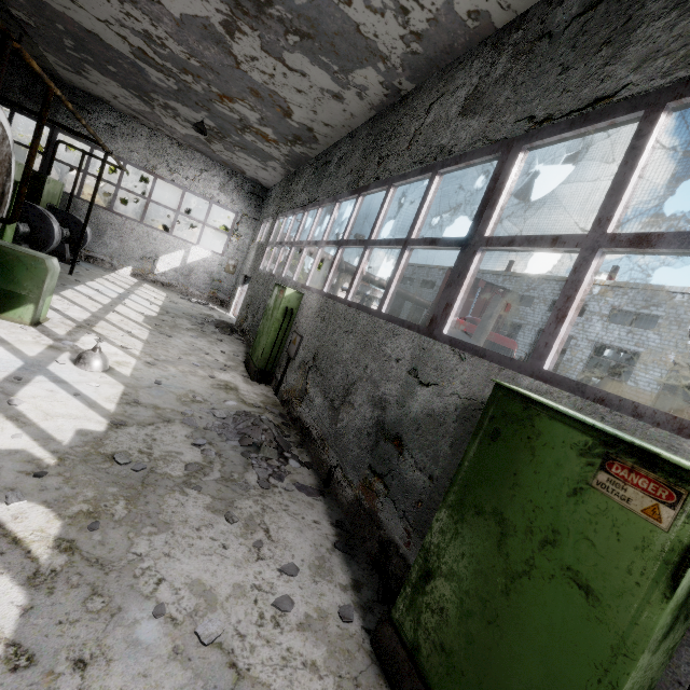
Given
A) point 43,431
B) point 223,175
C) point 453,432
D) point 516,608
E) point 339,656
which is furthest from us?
point 223,175

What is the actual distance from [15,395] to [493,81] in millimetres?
7383

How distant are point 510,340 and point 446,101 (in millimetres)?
8424

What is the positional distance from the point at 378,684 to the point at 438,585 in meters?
0.92

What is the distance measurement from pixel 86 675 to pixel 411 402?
132 inches

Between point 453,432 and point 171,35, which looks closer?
point 453,432

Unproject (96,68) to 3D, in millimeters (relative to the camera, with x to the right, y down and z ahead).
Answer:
(-8413, -9362, 11680)

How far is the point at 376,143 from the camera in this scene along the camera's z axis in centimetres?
736

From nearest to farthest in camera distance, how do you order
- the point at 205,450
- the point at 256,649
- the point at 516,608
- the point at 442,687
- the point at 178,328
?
the point at 516,608, the point at 442,687, the point at 256,649, the point at 205,450, the point at 178,328

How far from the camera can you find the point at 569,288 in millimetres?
2906

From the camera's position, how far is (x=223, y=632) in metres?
2.58

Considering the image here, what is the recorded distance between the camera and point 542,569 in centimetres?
203

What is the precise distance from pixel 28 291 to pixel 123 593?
651 cm

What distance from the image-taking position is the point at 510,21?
460 centimetres

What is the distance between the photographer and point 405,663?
2.59 metres

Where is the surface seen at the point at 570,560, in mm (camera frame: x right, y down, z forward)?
(1260, 1200, 1925)

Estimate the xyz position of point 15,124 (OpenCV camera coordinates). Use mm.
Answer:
(-16737, -11204, 17531)

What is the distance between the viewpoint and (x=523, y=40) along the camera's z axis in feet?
14.0

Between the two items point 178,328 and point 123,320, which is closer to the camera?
point 123,320

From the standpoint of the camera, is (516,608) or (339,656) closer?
(516,608)

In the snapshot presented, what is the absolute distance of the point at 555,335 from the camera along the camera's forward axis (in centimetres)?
289

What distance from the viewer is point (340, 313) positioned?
6.50 metres

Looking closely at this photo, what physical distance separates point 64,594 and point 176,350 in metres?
6.77
